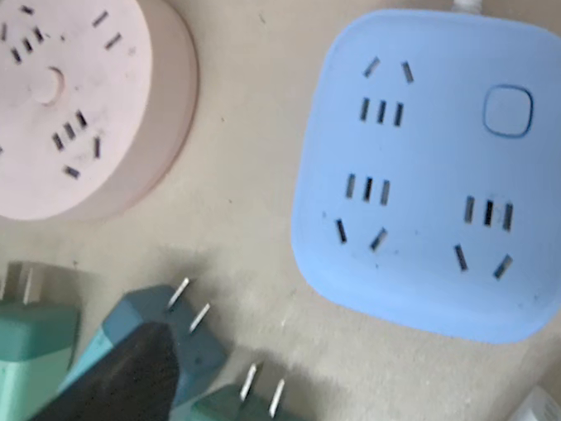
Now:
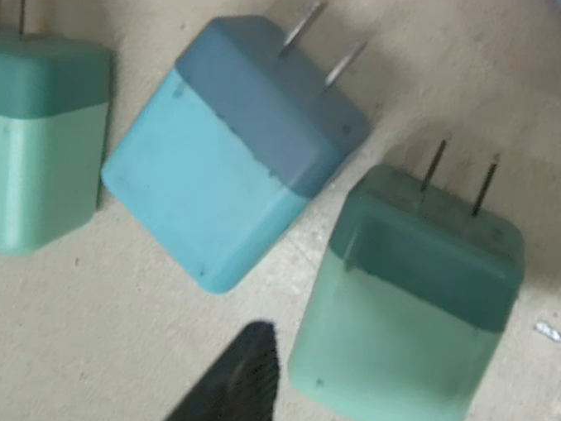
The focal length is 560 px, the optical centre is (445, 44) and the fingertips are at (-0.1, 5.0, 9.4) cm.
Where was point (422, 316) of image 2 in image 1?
out of view
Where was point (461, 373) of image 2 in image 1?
out of view
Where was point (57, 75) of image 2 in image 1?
[39, 331]
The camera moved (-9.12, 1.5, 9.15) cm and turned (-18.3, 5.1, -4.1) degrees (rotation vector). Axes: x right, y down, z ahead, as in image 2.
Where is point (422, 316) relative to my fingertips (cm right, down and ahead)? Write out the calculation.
Same point in image 1: out of view, so can't triangulate
Depth ≈ 11.6 cm
Right of the camera ≈ -0.5 cm
Down from the camera ≈ 5.3 cm
From the fingertips = (right, down, depth) - fingertips = (-0.5, 5.3, 11.6) - (-0.1, 5.0, 9.4) = (-0.4, 0.3, 2.2) cm
Between the fingers? no
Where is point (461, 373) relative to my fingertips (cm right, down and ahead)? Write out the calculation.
Same point in image 1: out of view, so can't triangulate
Depth ≈ 11.7 cm
Right of the camera ≈ 0.3 cm
Down from the camera ≈ 6.4 cm
From the fingertips = (right, down, depth) - fingertips = (0.3, 6.4, 11.7) - (-0.1, 5.0, 9.4) = (0.4, 1.4, 2.3) cm
Between the fingers? no
